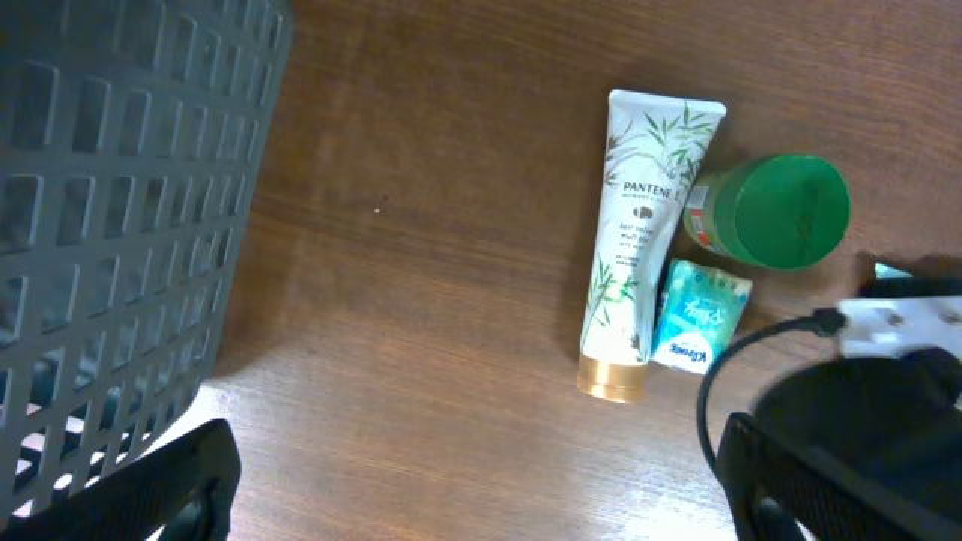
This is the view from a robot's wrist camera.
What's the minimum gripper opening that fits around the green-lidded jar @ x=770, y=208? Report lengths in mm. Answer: I'd put it at 61 millimetres.
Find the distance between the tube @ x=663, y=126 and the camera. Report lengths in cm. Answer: 32.6 centimetres or so.
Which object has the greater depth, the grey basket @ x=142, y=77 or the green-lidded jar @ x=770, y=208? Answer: Farther: the green-lidded jar
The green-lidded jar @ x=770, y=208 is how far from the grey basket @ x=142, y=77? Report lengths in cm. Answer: That's roughly 31.3 centimetres.
